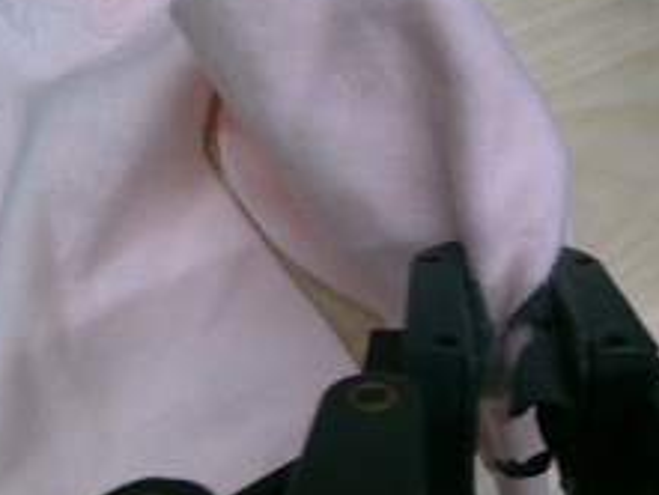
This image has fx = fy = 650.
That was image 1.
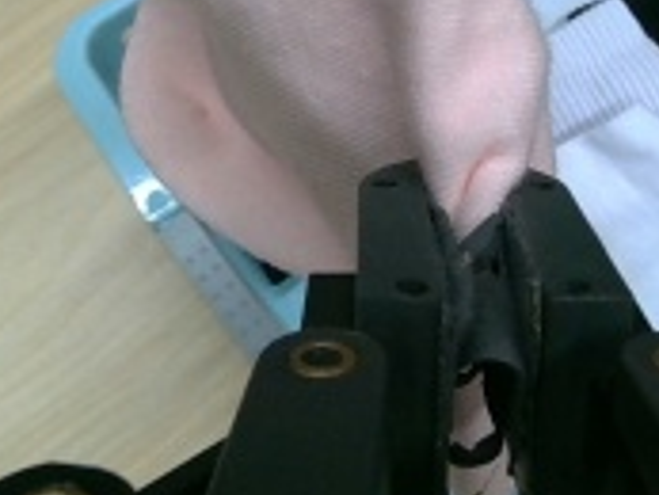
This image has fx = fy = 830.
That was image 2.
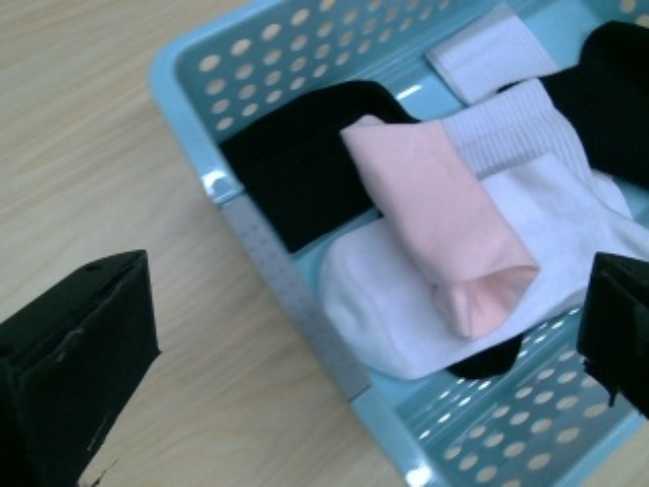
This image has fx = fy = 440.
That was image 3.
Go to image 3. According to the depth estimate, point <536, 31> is 28.5 cm from the camera.
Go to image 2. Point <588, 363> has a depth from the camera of 7.9 cm.
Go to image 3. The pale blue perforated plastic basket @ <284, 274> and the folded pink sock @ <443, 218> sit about 8.8 cm from each other.
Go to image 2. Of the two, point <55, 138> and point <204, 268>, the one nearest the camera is point <204, 268>.
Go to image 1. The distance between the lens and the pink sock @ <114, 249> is 14.9 cm.
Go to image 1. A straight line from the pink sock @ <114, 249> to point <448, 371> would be 9.6 cm long.
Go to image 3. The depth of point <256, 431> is 21.5 cm.
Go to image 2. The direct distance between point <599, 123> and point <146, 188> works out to 16.9 cm.
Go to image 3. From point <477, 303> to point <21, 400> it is 19.1 cm.
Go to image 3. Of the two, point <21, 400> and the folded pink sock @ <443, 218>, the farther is the folded pink sock @ <443, 218>.
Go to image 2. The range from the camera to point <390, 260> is 8.5 cm.
